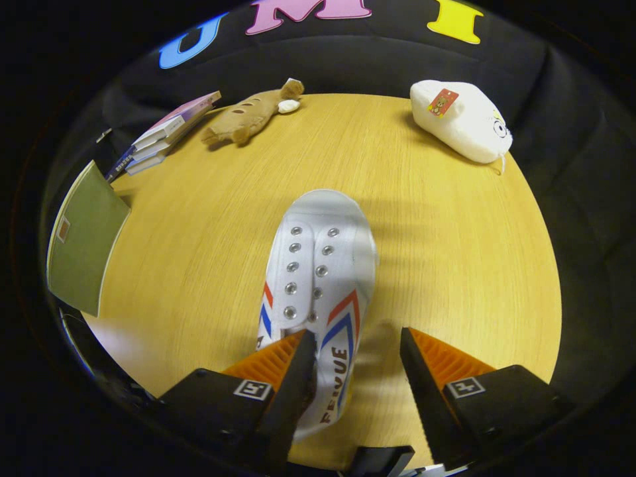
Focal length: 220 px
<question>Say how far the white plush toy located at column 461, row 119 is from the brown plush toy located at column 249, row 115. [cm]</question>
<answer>35.6</answer>
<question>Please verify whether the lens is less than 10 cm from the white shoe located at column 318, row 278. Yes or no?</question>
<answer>no</answer>
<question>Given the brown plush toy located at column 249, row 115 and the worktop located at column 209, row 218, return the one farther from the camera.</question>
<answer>brown plush toy</answer>
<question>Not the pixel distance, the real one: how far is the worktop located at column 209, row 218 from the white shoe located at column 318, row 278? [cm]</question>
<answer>20.4</answer>
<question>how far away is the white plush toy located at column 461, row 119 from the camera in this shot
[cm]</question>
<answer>20.7</answer>
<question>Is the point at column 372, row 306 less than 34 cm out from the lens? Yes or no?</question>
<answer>yes</answer>
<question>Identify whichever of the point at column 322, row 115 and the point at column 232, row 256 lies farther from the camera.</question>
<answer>point at column 322, row 115</answer>
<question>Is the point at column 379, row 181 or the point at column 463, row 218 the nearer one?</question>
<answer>point at column 463, row 218</answer>
